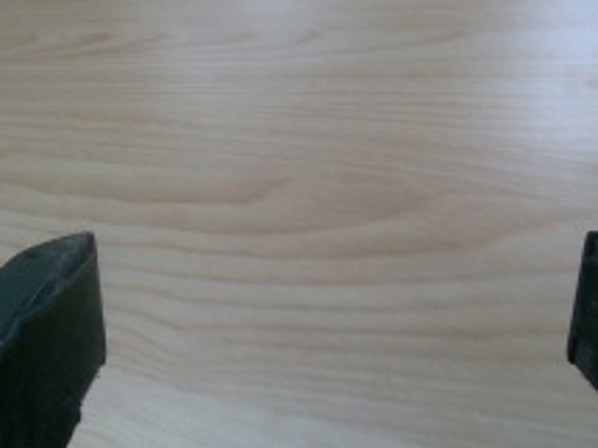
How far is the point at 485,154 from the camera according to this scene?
0.209 m

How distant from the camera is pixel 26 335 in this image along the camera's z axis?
0.072 metres

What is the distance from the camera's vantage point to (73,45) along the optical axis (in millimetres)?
322

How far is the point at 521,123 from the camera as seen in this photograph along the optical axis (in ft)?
0.707

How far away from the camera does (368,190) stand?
8.21 inches

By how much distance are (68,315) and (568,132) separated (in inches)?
7.16

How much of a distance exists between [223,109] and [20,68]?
13.6 cm

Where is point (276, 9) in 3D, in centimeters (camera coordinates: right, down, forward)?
(-1.1, -10.7, 30.4)

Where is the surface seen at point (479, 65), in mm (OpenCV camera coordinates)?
(72, -63, 242)

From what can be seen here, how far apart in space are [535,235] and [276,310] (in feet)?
0.266

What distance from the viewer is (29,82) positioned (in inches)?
12.02

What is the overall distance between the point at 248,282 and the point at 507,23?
0.526ft

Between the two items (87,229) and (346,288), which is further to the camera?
(87,229)

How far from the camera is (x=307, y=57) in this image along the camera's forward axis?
0.270 m

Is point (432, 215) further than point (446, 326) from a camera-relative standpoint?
Yes

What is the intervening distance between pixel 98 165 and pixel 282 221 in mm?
90

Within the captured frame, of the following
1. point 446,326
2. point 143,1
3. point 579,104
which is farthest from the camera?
point 143,1

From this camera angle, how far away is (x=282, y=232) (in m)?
0.203

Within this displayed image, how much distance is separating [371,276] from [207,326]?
52mm

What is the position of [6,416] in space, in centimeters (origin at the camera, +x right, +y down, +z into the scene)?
(-3.3, 2.2, 6.6)

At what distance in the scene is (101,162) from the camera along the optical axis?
0.815 ft

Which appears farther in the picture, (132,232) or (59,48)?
(59,48)

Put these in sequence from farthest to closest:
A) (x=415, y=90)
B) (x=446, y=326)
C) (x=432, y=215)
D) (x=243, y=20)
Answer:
(x=243, y=20), (x=415, y=90), (x=432, y=215), (x=446, y=326)
